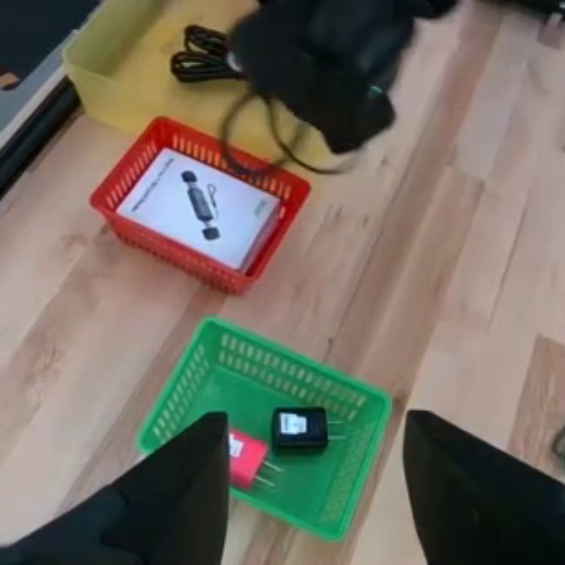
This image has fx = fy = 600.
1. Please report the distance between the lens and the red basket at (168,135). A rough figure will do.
About 53cm
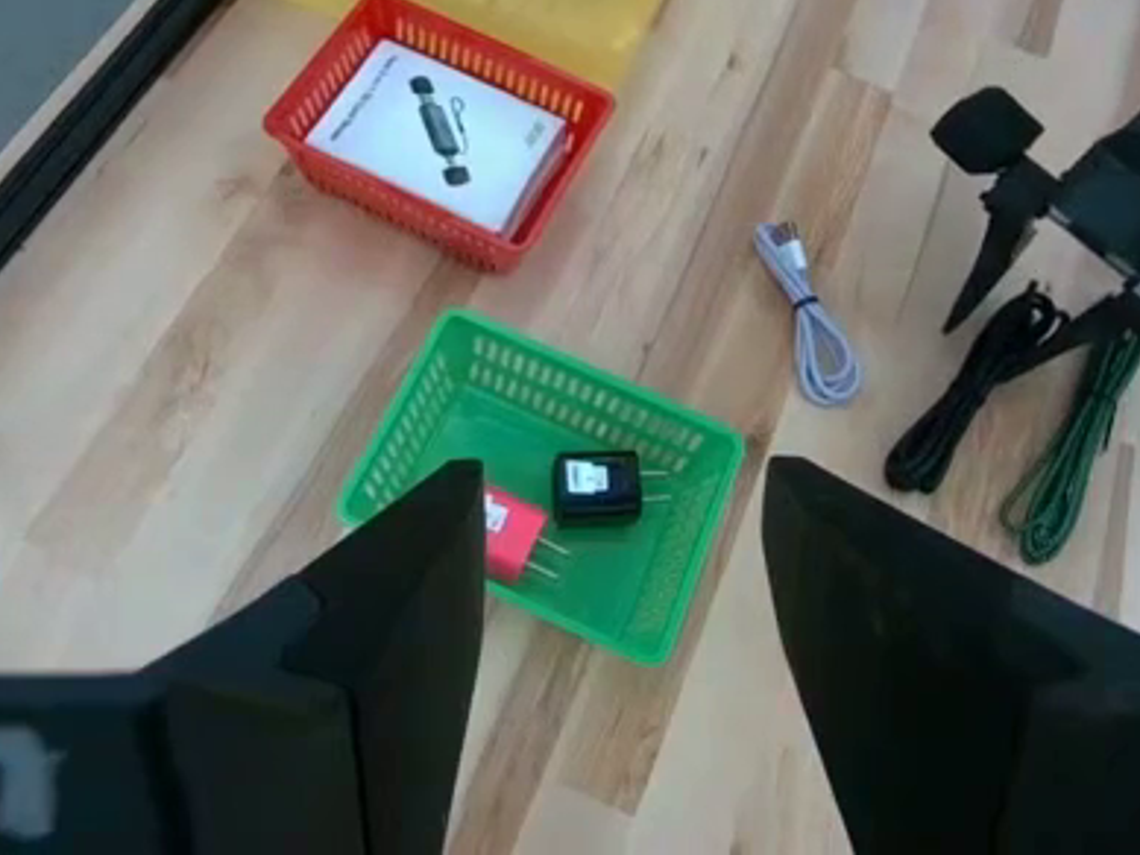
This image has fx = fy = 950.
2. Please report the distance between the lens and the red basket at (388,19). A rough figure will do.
About 53cm
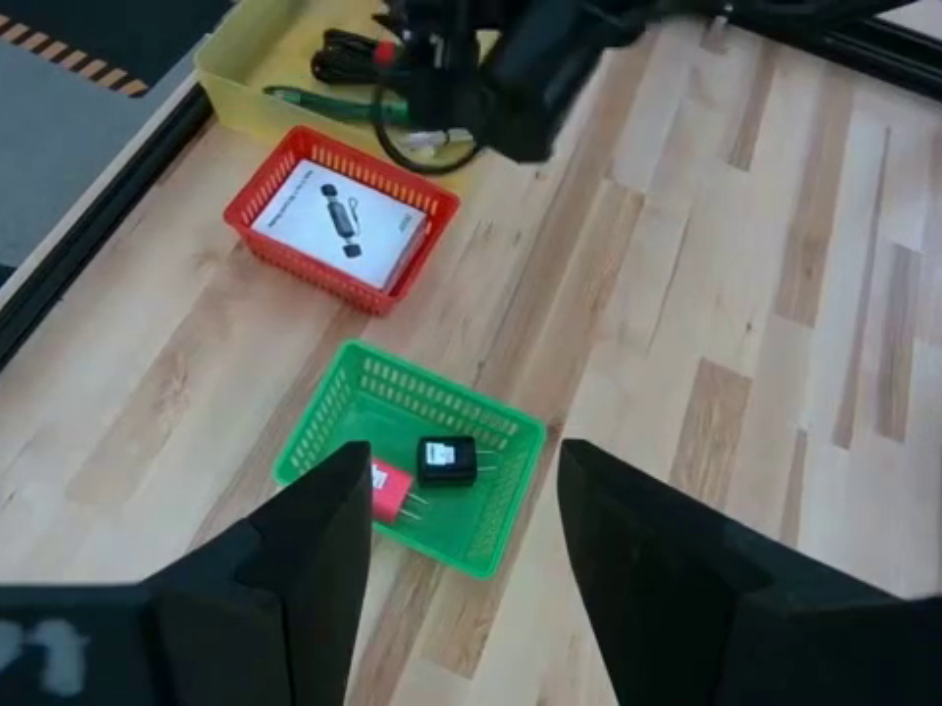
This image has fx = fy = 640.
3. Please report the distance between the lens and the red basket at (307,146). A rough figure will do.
About 53cm
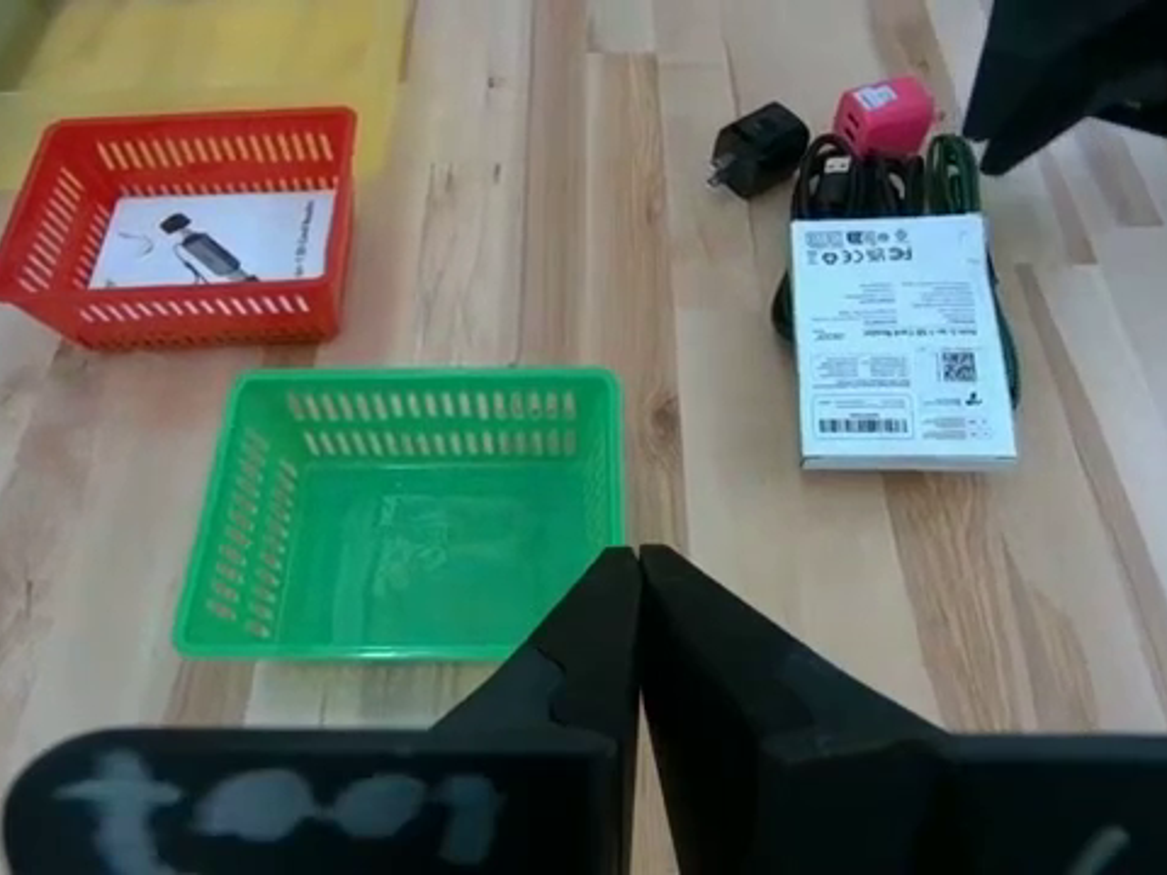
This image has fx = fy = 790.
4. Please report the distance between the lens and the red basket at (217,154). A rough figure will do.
About 39cm
